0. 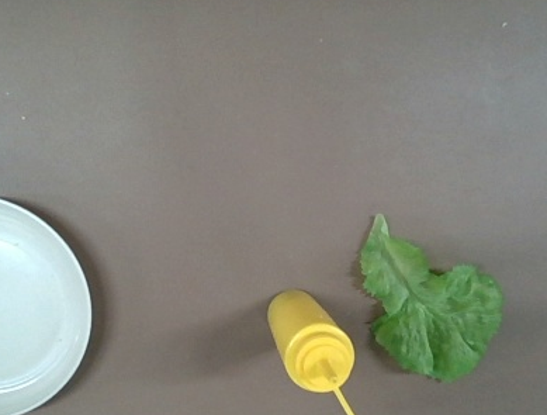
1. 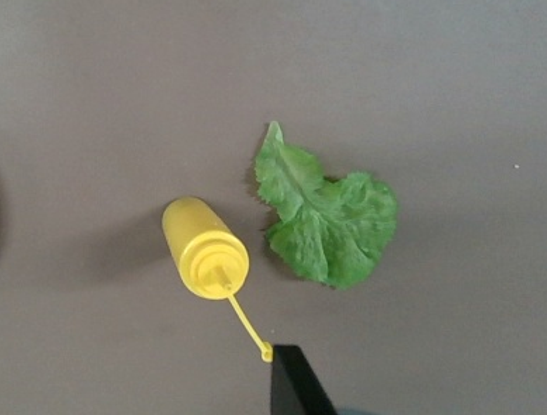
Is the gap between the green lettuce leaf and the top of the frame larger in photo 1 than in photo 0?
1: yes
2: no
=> 2
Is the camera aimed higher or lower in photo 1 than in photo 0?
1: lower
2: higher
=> 1
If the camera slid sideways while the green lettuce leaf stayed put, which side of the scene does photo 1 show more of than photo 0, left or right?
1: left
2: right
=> 2
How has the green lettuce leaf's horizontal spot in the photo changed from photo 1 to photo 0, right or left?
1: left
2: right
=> 2
